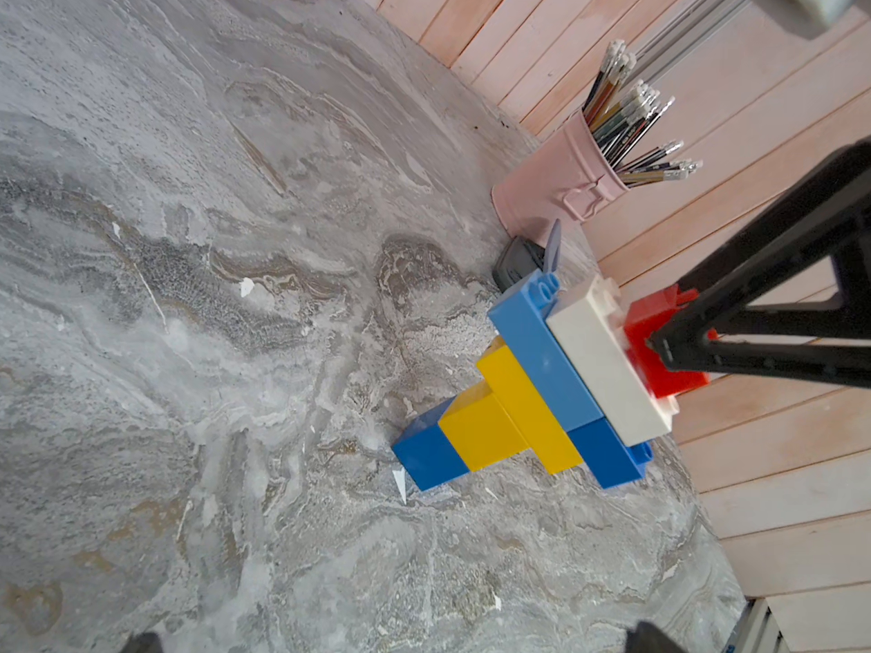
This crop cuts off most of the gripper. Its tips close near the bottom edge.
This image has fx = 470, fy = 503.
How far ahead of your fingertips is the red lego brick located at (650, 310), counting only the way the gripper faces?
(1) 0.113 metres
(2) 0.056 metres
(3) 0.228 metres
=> 1
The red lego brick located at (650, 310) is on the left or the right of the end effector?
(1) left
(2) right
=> 2
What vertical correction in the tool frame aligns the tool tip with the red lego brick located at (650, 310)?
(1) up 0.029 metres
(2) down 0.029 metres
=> 1
